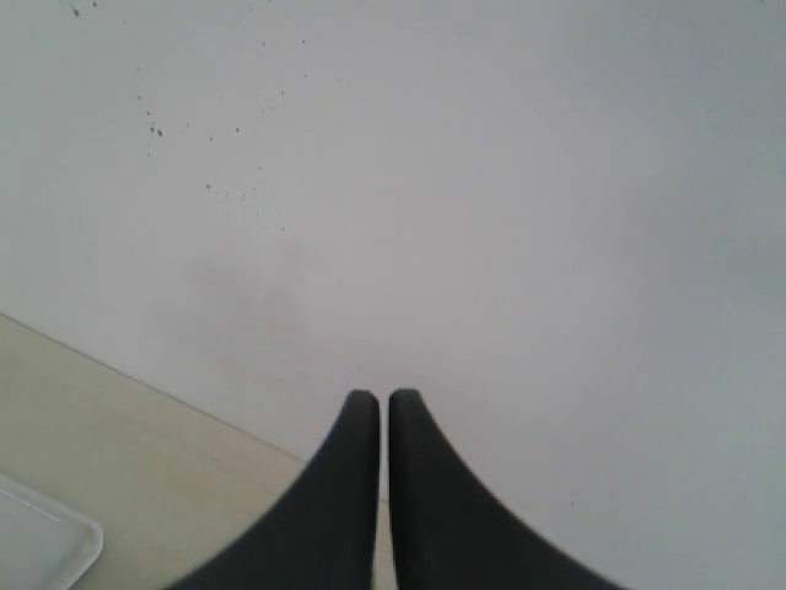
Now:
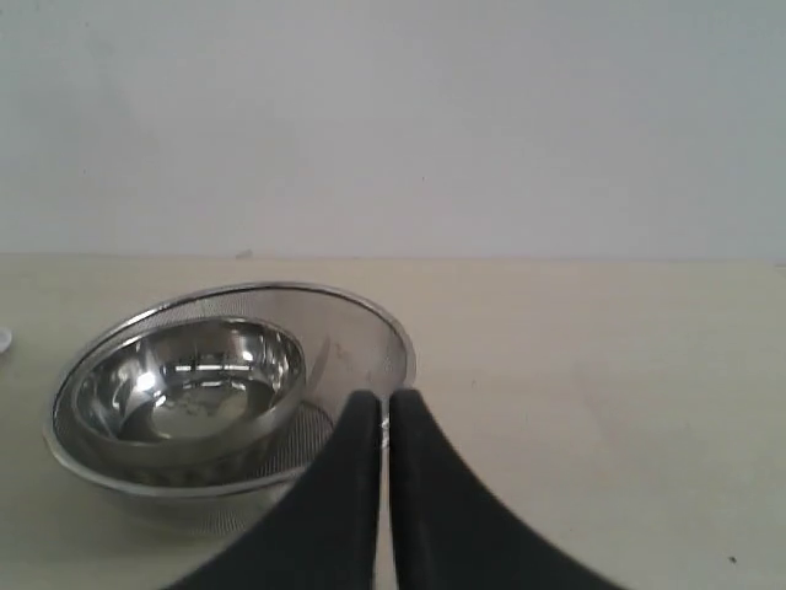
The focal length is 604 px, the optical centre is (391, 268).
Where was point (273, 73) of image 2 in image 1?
[442, 348]
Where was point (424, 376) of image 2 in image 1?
out of view
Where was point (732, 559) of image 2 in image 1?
out of view
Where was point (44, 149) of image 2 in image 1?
[205, 321]
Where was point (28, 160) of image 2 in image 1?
[188, 324]
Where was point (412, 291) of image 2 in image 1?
out of view
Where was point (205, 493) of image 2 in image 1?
out of view
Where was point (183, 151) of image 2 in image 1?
[328, 376]
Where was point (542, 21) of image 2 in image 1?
[774, 429]
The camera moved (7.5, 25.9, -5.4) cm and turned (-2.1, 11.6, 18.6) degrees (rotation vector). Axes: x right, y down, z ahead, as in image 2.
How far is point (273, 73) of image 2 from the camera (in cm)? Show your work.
Same point in image 1: (442, 348)
Lens distortion: small
Without the rotation = (442, 348) rotated by (2.1, -11.6, -18.6) degrees = (341, 325)
Disparity in y = 325 - 73 = 252 px
Pixels from centre = 325 - 268 = 57 px
Depth = (focal length · move down - pixels from centre · move ahead) / disparity = (604 · 25.9 - 57 · (-5.4)) / 252 = (15643.6 - (-307.8)) / 252 = 15951.4 / 252 = 63.3 cm
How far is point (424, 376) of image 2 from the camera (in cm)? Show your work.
Same point in image 1: out of view, so can't triangulate
Depth by eye ≈ 50.0 cm
